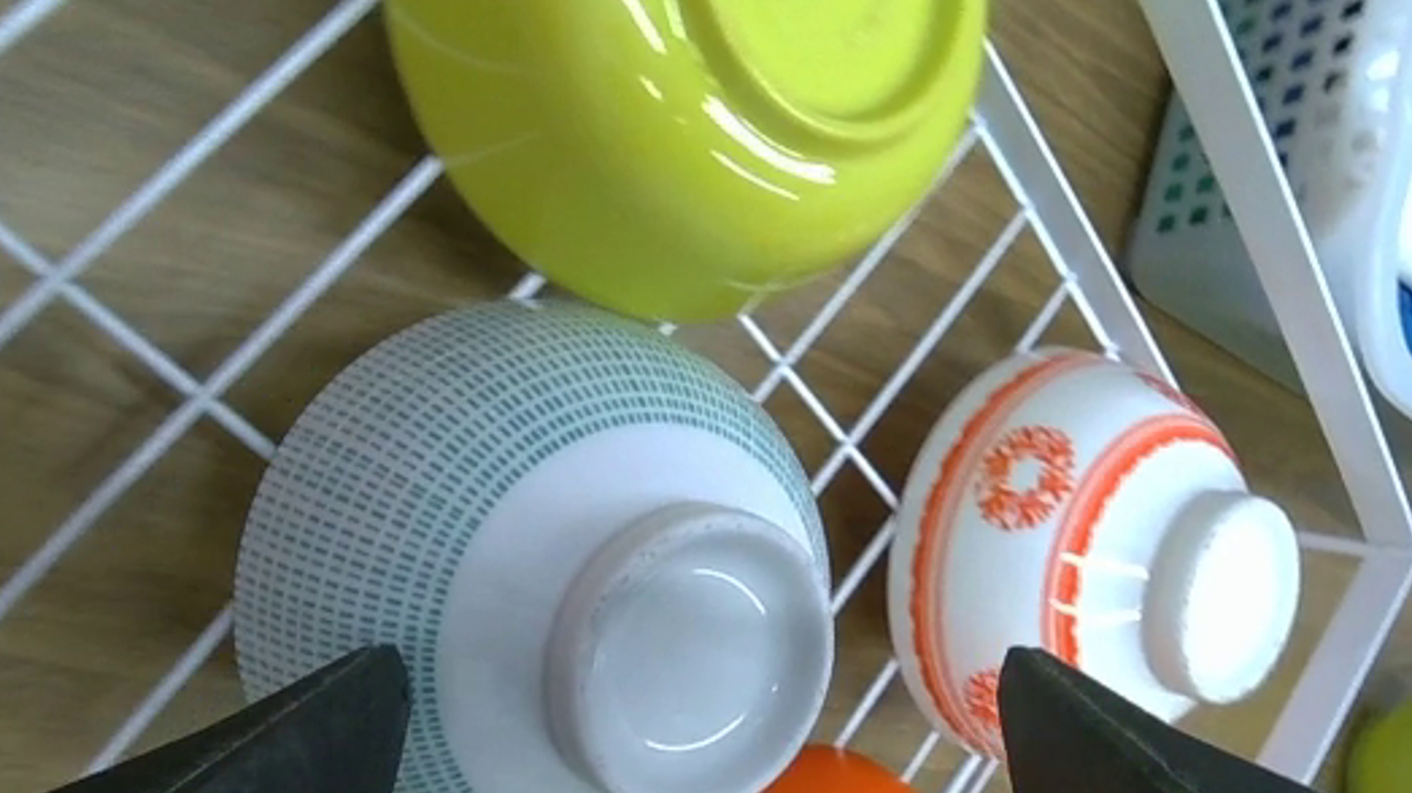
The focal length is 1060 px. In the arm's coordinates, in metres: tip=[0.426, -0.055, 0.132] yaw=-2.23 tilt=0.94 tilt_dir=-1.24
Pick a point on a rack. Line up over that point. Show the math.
Rack: pixel (1251, 241)
Going straight down, the gripper lands at: (695, 667)
Offset right in the image ~ 0.160 m
Offset up in the image ~ 0.073 m
Image right, in the arm's axes = (cos(yaw), sin(yaw)) = (cos(-2.23), sin(-2.23)) = (-0.612, -0.790)
Image up, in the arm's axes = (-sin(yaw), cos(yaw)) = (0.790, -0.612)
Move = offset right * image right + offset up * image up = 0.160 * (-0.612, -0.790) + 0.073 * (0.790, -0.612) = (-0.040, -0.171) m
Target = tip + move = (0.426, -0.055) + (-0.040, -0.171) = (0.386, -0.226) m
Length of the move = sqrt((-0.040)**2 + (-0.171)**2) = 0.176 m
Lined up before moving (within 0.02 m)? 0.176 >= 0.02, so no
